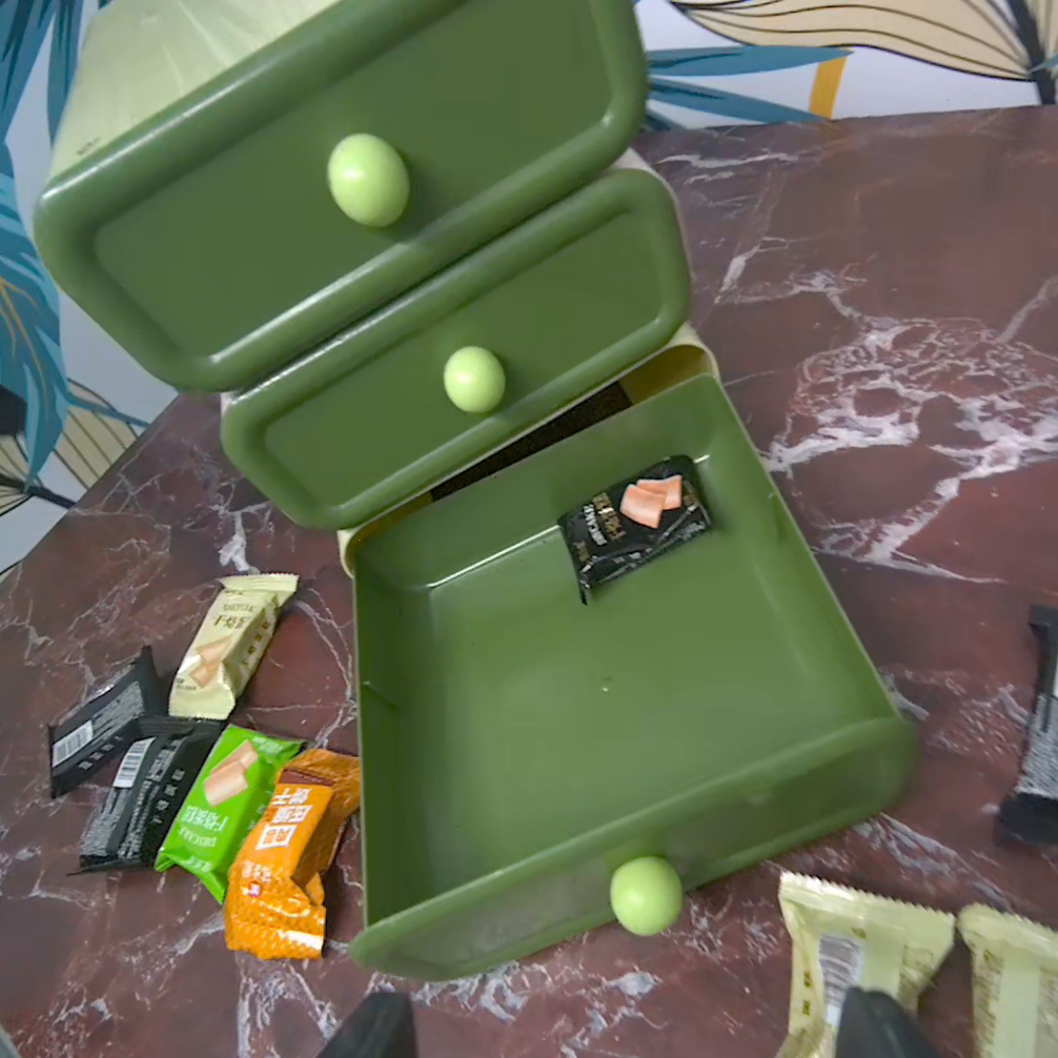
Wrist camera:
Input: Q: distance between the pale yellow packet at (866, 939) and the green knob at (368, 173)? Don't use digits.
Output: Twenty-seven centimetres
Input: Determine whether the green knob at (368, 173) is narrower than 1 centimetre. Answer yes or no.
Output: No
